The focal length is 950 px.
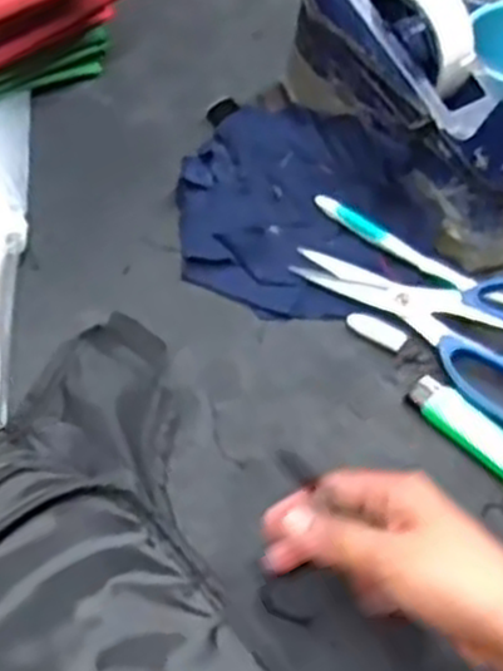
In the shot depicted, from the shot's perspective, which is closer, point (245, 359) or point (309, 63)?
point (245, 359)

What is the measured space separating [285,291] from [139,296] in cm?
9.0

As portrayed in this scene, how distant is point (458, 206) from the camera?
1.942 feet

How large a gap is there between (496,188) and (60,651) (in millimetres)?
351

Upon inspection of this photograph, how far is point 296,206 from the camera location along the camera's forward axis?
621 mm

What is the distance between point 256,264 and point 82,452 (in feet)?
0.557

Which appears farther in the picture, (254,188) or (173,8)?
(173,8)

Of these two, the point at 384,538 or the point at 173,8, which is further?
the point at 173,8

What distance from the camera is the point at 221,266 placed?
0.594 meters

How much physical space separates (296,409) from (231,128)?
221 millimetres

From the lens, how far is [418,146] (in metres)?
0.588

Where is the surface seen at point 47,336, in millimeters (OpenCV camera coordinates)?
(-120, 1, 556)

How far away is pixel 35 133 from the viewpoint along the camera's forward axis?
648mm

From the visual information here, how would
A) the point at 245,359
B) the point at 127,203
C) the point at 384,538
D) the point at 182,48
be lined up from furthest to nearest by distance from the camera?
1. the point at 182,48
2. the point at 127,203
3. the point at 245,359
4. the point at 384,538

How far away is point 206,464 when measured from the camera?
52.0cm

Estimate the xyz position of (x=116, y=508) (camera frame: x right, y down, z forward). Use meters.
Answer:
(-0.065, 0.084, 0.456)

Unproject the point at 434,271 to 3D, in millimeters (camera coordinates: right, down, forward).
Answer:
(114, -40, 598)

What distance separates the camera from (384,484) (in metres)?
0.438

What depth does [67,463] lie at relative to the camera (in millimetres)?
496

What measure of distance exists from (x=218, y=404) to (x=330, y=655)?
15.1cm

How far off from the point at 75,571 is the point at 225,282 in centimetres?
21.7

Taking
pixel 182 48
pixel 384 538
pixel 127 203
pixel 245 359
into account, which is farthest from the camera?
pixel 182 48

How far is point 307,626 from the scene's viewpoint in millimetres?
468
